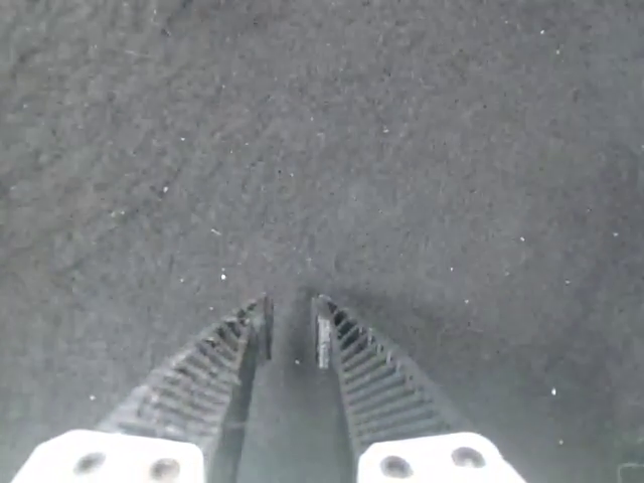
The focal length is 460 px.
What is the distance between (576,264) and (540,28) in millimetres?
83

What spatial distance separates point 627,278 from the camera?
0.155 metres

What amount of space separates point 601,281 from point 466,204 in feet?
0.170

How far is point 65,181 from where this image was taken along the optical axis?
0.158 meters

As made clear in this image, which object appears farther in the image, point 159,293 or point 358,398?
point 159,293

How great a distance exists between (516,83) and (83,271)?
0.534 feet

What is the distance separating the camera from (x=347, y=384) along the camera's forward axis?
3.81 inches

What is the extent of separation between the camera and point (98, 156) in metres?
0.158

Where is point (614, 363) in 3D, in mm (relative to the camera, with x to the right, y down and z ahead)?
(100, 42, 153)

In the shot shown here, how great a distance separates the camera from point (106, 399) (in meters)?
0.152

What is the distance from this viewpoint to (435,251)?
0.156 metres

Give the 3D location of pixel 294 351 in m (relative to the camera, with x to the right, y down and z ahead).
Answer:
(-0.007, 0.038, 0.151)

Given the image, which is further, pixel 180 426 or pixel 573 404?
pixel 573 404

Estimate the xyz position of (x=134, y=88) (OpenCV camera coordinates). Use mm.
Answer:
(-64, -52, 160)

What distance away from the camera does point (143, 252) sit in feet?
0.511

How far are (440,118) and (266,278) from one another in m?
0.082

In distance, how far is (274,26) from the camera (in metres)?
0.161

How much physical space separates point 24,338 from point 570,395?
18.4 cm

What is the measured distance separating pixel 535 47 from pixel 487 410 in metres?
0.126

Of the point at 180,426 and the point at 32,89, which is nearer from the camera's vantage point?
the point at 180,426

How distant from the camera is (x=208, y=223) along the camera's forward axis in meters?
0.156
